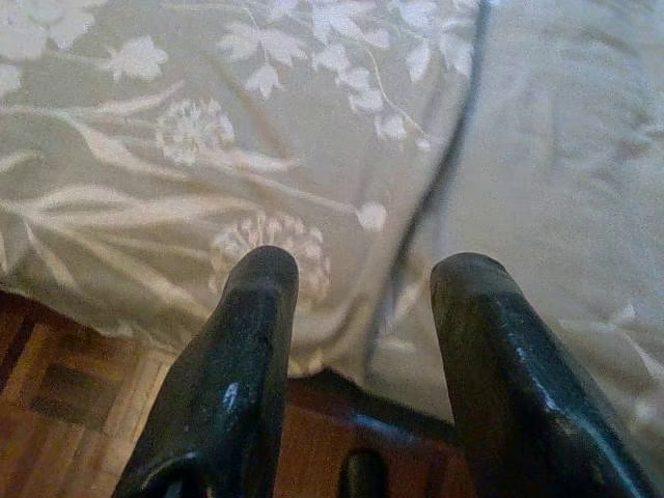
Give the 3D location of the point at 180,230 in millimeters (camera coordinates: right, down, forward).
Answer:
(-89, -11, 242)

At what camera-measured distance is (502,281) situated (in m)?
0.08

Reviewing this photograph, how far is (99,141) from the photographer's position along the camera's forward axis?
0.25m

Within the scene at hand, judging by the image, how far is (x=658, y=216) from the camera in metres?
0.24

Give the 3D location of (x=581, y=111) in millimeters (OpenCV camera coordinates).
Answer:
(156, -87, 259)

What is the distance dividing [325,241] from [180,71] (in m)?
0.15

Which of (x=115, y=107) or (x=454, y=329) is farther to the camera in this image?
(x=115, y=107)

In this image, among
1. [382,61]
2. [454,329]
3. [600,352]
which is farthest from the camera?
[382,61]

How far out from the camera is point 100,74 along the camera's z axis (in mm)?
267

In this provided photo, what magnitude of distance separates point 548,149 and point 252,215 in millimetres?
181

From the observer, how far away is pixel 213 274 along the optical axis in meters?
0.24

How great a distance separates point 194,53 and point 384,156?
0.14 m

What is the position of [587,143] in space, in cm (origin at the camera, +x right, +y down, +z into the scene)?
(15.6, -6.5, 25.2)

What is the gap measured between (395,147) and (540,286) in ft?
0.37

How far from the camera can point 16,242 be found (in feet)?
0.82

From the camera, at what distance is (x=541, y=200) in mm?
241

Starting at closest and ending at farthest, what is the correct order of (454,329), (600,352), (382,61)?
(454,329), (600,352), (382,61)

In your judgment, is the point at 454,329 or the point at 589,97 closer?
the point at 454,329

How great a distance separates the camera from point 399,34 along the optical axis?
0.908ft

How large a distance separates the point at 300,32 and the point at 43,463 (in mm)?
611

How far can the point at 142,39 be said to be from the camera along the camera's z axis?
0.904 feet

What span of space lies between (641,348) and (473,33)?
0.22 m

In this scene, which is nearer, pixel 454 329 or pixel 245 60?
pixel 454 329
